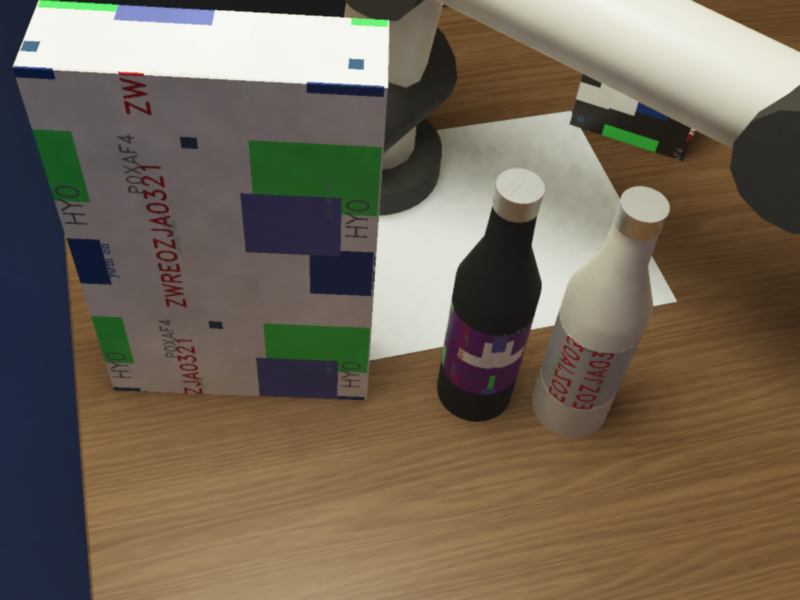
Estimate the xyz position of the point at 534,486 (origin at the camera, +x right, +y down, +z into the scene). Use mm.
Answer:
(101, 140, 727)

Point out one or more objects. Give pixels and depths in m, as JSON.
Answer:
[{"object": "bottle", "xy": [601, 320], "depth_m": 0.643}]

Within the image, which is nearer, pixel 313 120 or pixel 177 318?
pixel 313 120

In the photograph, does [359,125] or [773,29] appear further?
[773,29]

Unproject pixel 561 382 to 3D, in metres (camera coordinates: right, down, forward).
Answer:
(0.118, 0.060, 0.709)

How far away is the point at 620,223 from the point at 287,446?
11.99 inches

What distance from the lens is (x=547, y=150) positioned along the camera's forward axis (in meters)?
0.951

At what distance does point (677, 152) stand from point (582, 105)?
103mm

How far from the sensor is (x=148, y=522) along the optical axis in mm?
690

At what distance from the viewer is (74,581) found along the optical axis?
1.595 metres

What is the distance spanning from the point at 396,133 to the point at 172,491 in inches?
13.30

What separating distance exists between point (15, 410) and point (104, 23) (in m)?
1.410

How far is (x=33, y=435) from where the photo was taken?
5.756ft

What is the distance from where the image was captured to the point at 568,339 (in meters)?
0.674

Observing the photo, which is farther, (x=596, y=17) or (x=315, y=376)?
(x=315, y=376)

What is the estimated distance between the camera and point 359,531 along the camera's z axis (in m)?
0.696

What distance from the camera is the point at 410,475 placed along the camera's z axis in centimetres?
72.6

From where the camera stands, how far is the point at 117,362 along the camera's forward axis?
0.722 m
